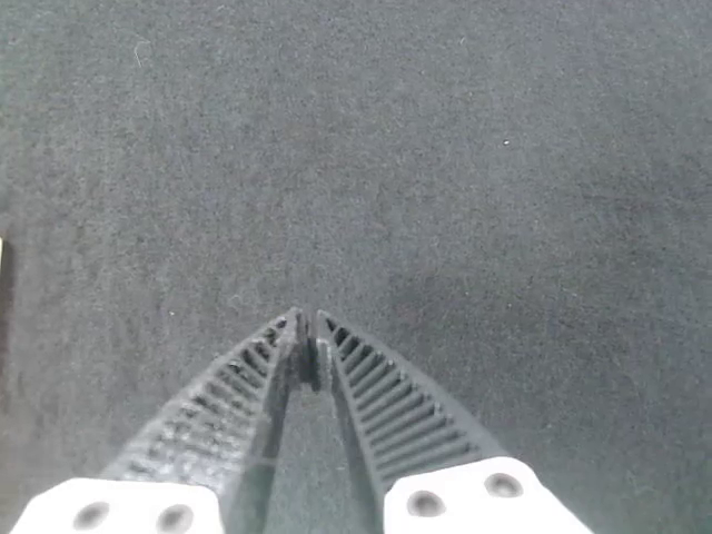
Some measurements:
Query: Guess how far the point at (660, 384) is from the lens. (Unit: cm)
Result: 16.3
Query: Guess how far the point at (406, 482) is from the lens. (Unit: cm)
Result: 7.7
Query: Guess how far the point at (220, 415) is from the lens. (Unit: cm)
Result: 9.5
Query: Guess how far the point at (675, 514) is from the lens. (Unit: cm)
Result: 15.3
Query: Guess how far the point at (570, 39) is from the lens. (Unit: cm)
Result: 19.6
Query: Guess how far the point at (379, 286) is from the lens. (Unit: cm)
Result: 17.3
